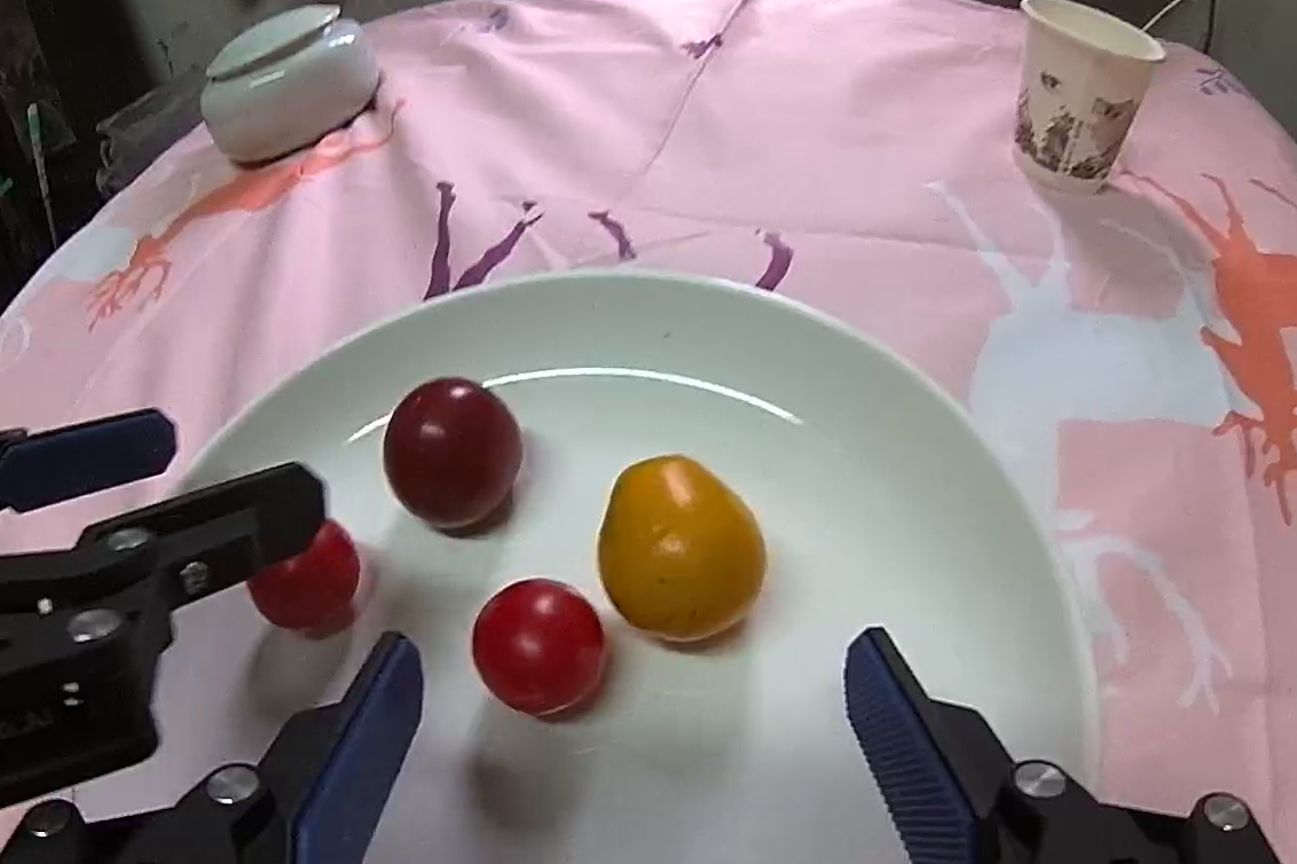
Is the right half of the image free of the paper cup?
Answer:
No.
If the robot visits the yellow fruit at (680, 548) first and then the dark red plum, which way does it travel between them, right or left?
Answer:
Left.
Is `depth(the paper cup) - depth(the lidded white ceramic jar)` negative or positive?
Answer:
Negative.
If this picture were rotated 90 degrees clockwise, which of the dark red plum or the lidded white ceramic jar would be further left?
Answer:
The dark red plum.
The lidded white ceramic jar would linger in the frame longest under a pan in which direction, left or right?
Answer:
Left.
Would a gripper moving from the dark red plum to the yellow fruit at (680, 548) need to go leftward in the frame?
Answer:
No.
